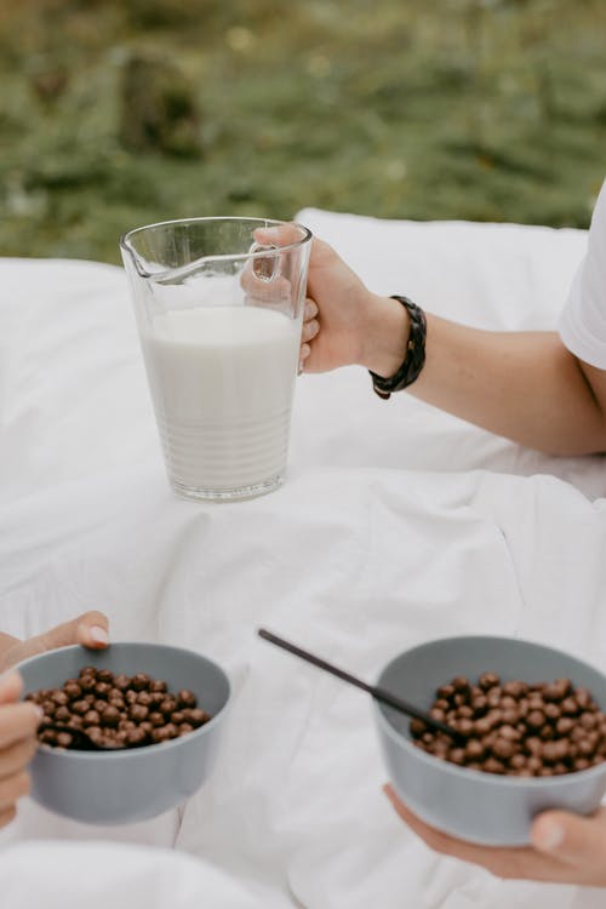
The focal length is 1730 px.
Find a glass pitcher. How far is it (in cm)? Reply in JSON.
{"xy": [219, 347], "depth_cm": 128.9}
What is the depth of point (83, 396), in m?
1.72
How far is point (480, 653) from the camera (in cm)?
115.3
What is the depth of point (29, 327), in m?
1.78
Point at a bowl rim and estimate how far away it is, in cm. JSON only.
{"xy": [141, 748], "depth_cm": 109.3}
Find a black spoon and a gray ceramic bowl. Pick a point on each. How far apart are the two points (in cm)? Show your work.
Black spoon: at (361, 684), depth ~ 107.9 cm
Gray ceramic bowl: at (133, 766), depth ~ 108.2 cm
Difference across the image ~ 15.2 cm
Depth difference = 108.2 - 107.9 = 0.3 cm
Distance = sqrt(difference across the image**2 + depth difference**2) = sqrt(15.2**2 + 0.3**2) = 15.2 cm
